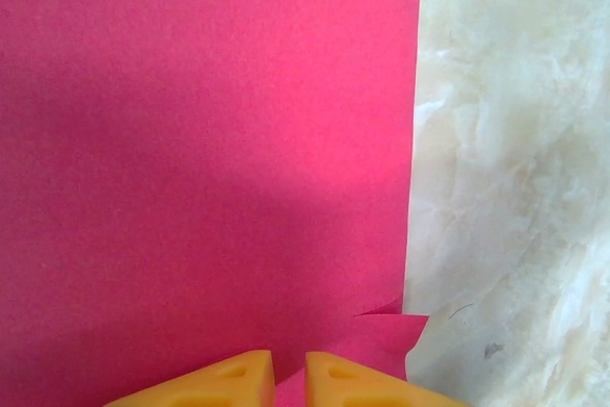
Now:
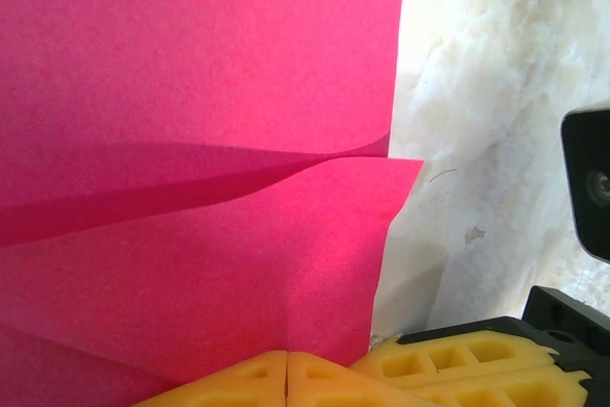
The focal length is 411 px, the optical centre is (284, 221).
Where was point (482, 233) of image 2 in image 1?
[501, 347]
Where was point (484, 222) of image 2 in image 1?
[502, 337]
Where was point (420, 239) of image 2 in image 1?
[442, 363]
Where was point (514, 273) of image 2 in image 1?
[537, 373]
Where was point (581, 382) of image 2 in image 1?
out of view
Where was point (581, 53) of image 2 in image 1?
[585, 185]
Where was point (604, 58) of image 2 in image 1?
[609, 181]
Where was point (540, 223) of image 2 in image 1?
[560, 326]
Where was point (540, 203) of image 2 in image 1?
[558, 310]
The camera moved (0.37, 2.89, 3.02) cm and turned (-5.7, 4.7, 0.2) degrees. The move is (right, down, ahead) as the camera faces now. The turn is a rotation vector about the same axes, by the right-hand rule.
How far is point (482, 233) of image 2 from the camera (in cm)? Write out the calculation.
Match in image 1: (501, 347)
Lens distortion: small
With the camera's turn undone = (501, 347) rotated by (5.7, -4.7, -0.2) degrees = (455, 299)
Shift in y = 299 - 233 = 66 px
Pixels from centre = 299 - 221 = 78 px
Depth = (focal length · move down - pixels from centre · move ahead) / shift = (411 · 2.89 - 78 · 3.02) / 66 = (1187.79 - 235.56) / 66 = 952.23 / 66 = 14.4 cm
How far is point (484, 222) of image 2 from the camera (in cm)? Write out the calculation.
Match in image 1: (502, 337)
Lens distortion: small
With the camera's turn undone = (502, 337) rotated by (5.7, -4.7, -0.2) degrees = (457, 290)
Shift in y = 290 - 222 = 68 px
Pixels from centre = 290 - 221 = 69 px
Depth = (focal length · move down - pixels from centre · move ahead) / shift = (411 · 2.89 - 69 · 3.02) / 68 = (1187.79 - 208.38) / 68 = 979.41 / 68 = 14.4 cm
